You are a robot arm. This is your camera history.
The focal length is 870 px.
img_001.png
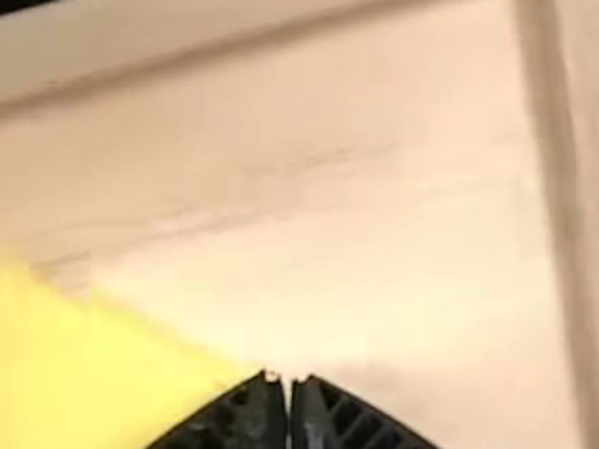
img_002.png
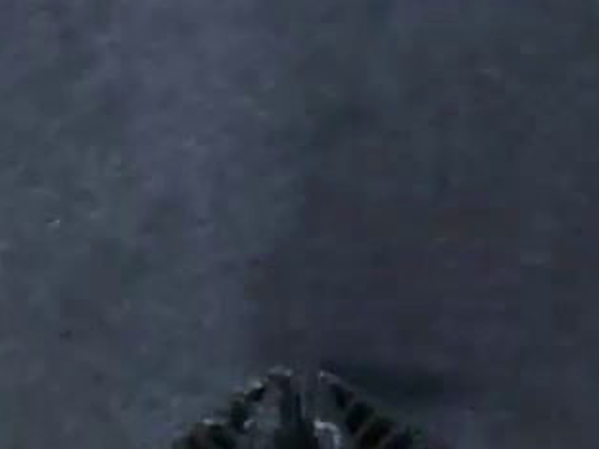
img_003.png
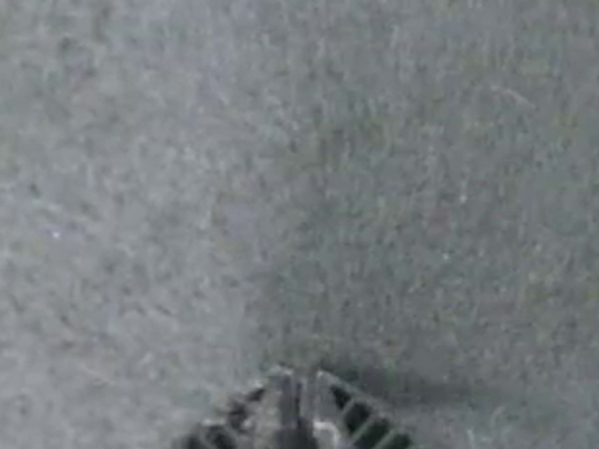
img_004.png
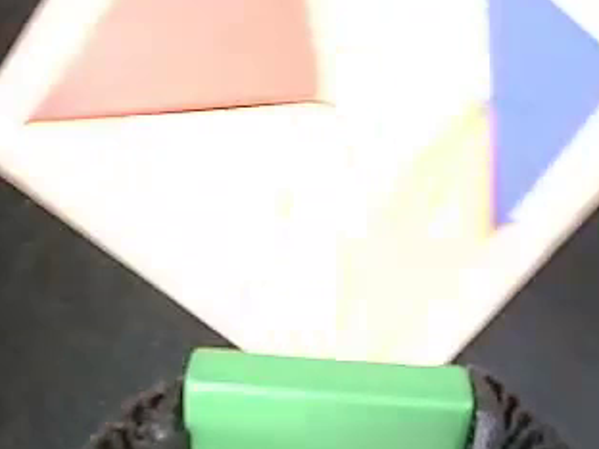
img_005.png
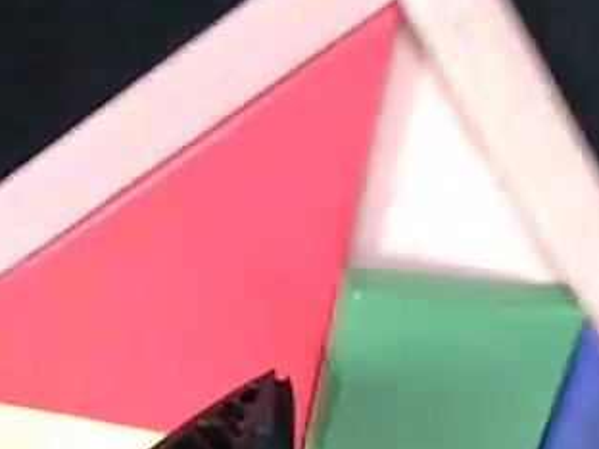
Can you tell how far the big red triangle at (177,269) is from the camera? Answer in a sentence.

The big red triangle at (177,269) sits about 134 millimeters away.

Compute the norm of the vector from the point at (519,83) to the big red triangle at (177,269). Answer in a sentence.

The distance is about 57 millimeters.

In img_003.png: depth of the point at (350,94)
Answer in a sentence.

It's about 127 millimeters away.

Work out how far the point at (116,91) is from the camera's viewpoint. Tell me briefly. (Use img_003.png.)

Roughly 130 millimeters.

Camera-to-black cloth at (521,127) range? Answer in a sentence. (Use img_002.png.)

I'd estimate 126 millimeters.

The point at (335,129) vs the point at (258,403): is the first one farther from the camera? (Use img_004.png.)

yes

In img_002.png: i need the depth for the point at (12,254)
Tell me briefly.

About 136 millimeters from the camera.

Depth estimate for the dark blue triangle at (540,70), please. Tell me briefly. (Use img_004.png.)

203 millimeters from the camera.

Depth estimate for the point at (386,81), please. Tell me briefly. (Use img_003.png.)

Around 126 millimeters.

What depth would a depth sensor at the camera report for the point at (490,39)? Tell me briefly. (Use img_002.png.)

Estimated at 125 millimeters.

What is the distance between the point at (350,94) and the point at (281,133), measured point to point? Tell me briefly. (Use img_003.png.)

Just about 11 millimeters.

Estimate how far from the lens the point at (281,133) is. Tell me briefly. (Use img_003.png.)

Roughly 128 millimeters from the viewpoint.

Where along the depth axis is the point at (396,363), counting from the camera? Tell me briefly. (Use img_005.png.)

133 millimeters, roughly.

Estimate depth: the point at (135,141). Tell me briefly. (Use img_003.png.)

Approximately 131 millimeters.

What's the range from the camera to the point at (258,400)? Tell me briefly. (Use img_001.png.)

Estimated at 125 millimeters.

